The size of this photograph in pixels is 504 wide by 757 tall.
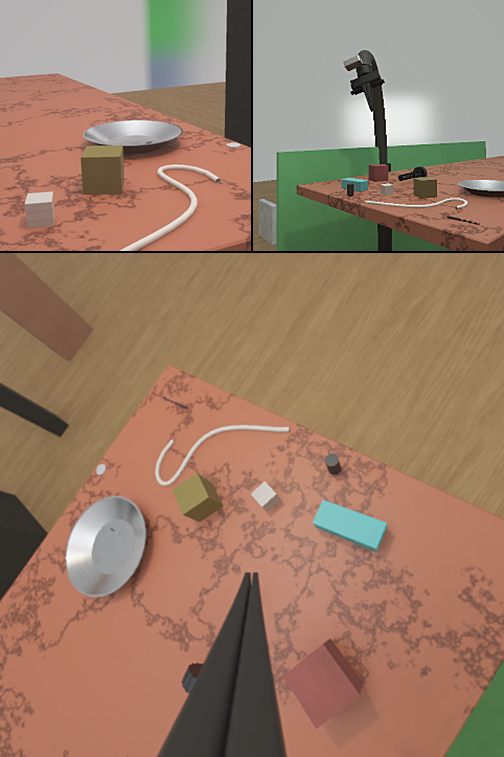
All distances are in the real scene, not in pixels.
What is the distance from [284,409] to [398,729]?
1.100 meters

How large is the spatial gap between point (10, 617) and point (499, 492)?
47.57 inches

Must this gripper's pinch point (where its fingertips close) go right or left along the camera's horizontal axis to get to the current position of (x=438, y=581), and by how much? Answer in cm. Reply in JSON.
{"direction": "right", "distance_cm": 20.2}

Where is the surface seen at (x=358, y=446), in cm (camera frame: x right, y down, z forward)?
(37.6, -20.5, 106.7)

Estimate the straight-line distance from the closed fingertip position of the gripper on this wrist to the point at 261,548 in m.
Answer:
0.259

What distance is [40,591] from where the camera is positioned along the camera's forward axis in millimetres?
542

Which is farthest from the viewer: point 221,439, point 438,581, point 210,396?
point 210,396

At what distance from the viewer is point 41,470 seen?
1.690 m

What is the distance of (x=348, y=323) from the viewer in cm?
122.8

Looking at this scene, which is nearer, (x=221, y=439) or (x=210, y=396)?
(x=221, y=439)

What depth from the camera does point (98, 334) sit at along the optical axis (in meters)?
1.863

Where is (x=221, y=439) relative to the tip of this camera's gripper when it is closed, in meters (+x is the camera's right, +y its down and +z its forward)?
(-0.047, -0.144, 0.335)

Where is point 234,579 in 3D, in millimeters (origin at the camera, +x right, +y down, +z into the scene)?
(-23, 100, 415)

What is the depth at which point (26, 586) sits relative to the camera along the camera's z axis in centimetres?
55.9

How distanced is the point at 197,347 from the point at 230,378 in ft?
0.984

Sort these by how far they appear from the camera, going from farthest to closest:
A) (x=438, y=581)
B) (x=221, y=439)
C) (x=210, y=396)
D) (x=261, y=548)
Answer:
(x=210, y=396) → (x=221, y=439) → (x=261, y=548) → (x=438, y=581)

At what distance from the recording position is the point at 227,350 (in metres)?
1.434

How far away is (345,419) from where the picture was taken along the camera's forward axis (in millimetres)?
1113

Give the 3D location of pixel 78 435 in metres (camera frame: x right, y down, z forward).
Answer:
(-0.919, -0.371, 1.661)

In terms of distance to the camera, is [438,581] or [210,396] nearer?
[438,581]

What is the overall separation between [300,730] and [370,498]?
10.85 inches

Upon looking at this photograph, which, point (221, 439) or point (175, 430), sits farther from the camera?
point (175, 430)

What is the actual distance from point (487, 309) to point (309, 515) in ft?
3.893

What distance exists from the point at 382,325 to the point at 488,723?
125.1 centimetres

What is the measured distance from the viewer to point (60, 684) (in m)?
0.473

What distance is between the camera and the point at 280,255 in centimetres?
148.2
